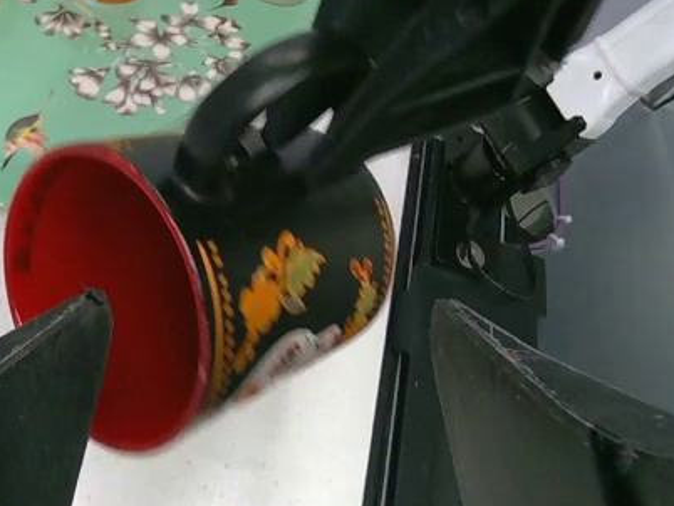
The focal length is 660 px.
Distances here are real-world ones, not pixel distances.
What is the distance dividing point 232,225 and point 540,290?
51.1cm

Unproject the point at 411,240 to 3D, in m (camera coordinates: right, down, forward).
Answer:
(0.067, -0.012, 0.611)

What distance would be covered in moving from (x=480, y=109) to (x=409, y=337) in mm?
357

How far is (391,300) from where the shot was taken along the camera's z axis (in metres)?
0.576

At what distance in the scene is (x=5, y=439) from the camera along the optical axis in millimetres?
96

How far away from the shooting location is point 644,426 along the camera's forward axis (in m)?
0.081

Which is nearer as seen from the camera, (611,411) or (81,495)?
(611,411)

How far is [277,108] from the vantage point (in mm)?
186

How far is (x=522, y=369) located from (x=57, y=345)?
8.0 centimetres

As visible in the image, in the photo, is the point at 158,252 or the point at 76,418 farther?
the point at 158,252

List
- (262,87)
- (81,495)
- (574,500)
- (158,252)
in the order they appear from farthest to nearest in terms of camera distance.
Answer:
(81,495)
(158,252)
(262,87)
(574,500)

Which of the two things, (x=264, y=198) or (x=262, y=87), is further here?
(x=264, y=198)

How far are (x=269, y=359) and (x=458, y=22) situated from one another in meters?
0.114

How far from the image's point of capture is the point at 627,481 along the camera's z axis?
65 millimetres

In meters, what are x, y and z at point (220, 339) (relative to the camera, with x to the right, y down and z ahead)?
(-0.033, 0.024, 0.184)

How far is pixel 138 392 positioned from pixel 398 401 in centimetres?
33.7

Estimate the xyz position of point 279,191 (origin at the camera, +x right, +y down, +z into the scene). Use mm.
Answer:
(-18, -19, 207)

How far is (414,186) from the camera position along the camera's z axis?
0.640 metres

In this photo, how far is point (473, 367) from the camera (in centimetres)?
11.6

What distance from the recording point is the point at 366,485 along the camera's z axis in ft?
1.639

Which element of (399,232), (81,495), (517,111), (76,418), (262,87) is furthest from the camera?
(399,232)

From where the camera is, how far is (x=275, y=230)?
206 millimetres

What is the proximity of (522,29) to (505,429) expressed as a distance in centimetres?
13.4
